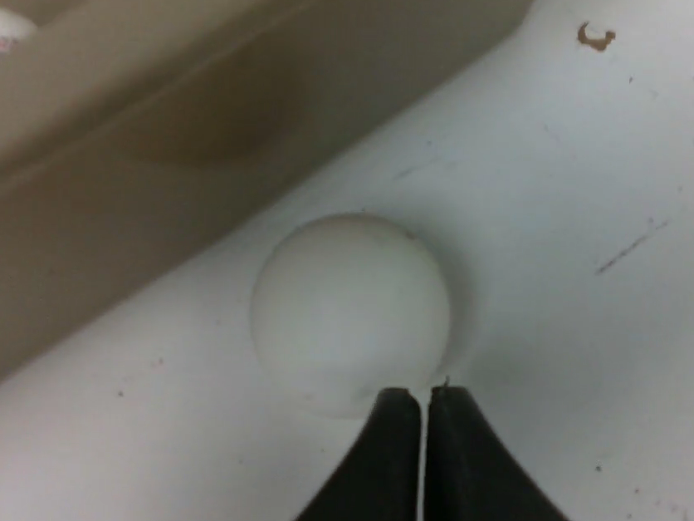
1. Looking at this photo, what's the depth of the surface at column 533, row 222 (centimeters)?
roughly 18.0 cm
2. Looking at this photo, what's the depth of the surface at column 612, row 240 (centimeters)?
roughly 17.7 cm
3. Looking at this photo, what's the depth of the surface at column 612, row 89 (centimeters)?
roughly 19.5 cm
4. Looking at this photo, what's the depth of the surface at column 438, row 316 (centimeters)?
roughly 15.0 cm
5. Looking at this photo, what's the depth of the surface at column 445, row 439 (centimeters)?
roughly 9.7 cm
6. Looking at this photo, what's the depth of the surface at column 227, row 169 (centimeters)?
roughly 14.8 cm
